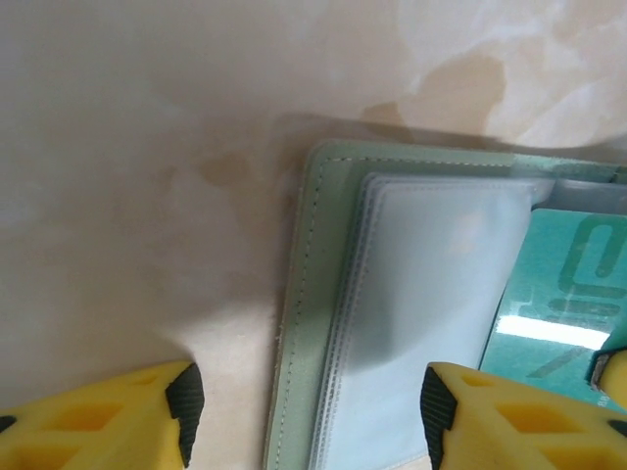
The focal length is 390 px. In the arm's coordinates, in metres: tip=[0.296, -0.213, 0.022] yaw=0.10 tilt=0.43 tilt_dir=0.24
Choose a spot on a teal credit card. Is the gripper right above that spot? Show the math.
Teal credit card: pixel (562, 305)
Going straight down, the gripper lands at: (304, 369)
Gap right in the picture ~ 0.079 m
Gap up in the picture ~ 0.005 m
Picture right, in the arm's axes = (cos(yaw), sin(yaw)) = (cos(0.10), sin(0.10)) = (0.995, 0.100)
Picture up, in the arm's axes = (-sin(yaw), cos(yaw)) = (-0.100, 0.995)
Move = gap right * picture right + gap up * picture up = 0.079 * (0.995, 0.100) + 0.005 * (-0.100, 0.995) = (0.078, 0.013) m
Target = tip + move = (0.296, -0.213) + (0.078, 0.013) = (0.374, -0.200) m
Distance to move = sqrt(0.078**2 + 0.013**2) = 0.079 m
Lined up (within 0.02 m)? 0.079 >= 0.02, so no
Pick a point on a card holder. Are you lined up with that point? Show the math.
Card holder: pixel (441, 239)
Going straight down, the gripper lands at: (304, 369)
Gap right in the picture ~ 0.033 m
Gap up in the picture ~ 0.032 m
Picture right, in the arm's axes = (cos(yaw), sin(yaw)) = (cos(0.10), sin(0.10)) = (0.995, 0.100)
Picture up, in the arm's axes = (-sin(yaw), cos(yaw)) = (-0.100, 0.995)
Move = gap right * picture right + gap up * picture up = 0.033 * (0.995, 0.100) + 0.032 * (-0.100, 0.995) = (0.030, 0.035) m
Target = tip + move = (0.296, -0.213) + (0.030, 0.035) = (0.326, -0.178) m
Distance to move = sqrt(0.030**2 + 0.035**2) = 0.046 m
Lined up (within 0.02 m)? 0.046 >= 0.02, so no
